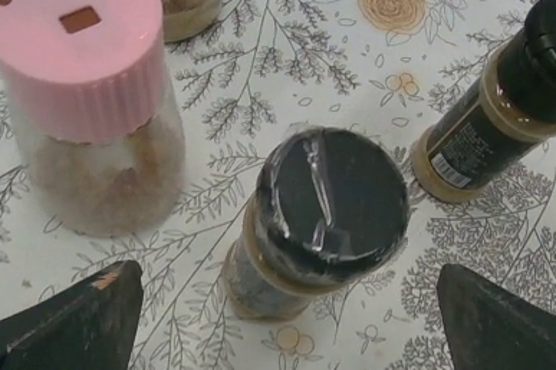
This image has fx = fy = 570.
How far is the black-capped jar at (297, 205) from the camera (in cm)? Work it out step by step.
Real span ≈ 3.8 cm
Endpoints: (268, 156), (344, 285)
Span in pixels = √((344 − 268)² + (285 − 156)²) = 150 px
Depth = focal length × real span ÷ span in pixels = 570 × 3.8 ÷ 150 = 14.4 cm
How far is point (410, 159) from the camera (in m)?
0.276
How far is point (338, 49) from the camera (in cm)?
29.0
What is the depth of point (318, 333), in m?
0.238
